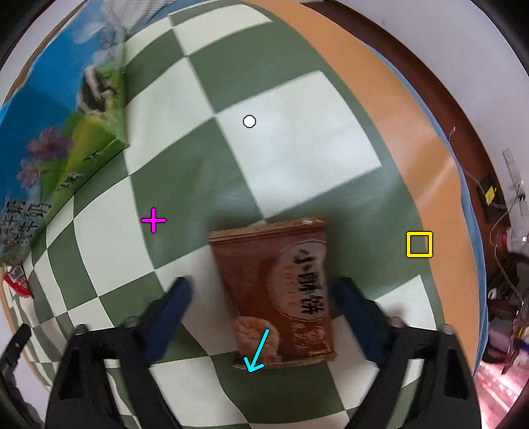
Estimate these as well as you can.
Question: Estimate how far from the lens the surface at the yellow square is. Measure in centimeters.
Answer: 9.5

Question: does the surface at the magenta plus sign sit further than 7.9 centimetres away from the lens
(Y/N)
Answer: Y

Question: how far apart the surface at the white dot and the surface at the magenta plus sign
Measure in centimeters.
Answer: 8.4

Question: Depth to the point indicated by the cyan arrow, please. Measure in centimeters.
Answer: 10.8

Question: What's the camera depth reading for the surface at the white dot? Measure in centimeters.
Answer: 10.9

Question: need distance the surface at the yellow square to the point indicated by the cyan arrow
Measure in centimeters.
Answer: 13.1

